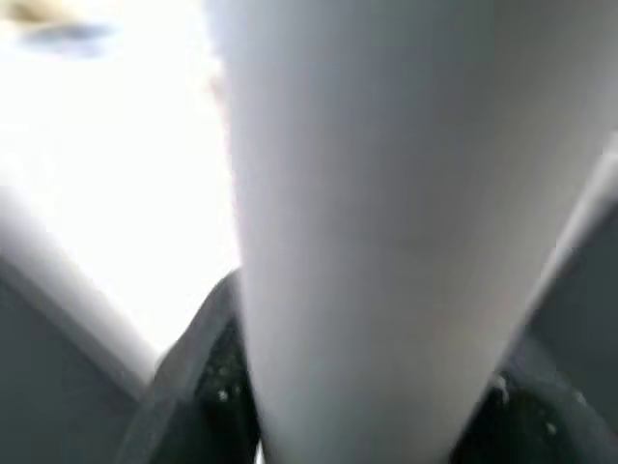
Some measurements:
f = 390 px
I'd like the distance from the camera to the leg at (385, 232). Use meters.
0.047 meters
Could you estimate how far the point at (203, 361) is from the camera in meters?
0.058 meters
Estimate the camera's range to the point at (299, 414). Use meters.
0.058 meters
